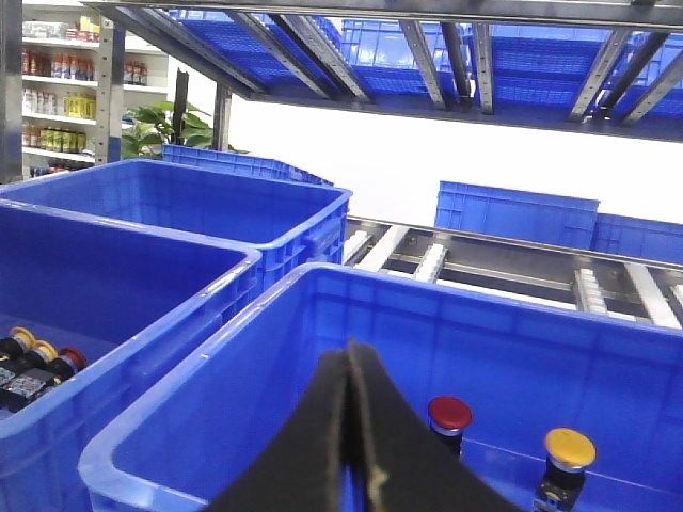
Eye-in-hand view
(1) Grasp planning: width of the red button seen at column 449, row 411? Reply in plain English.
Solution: Looks like 36mm.
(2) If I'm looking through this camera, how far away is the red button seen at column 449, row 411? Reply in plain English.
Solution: Estimated at 440mm.
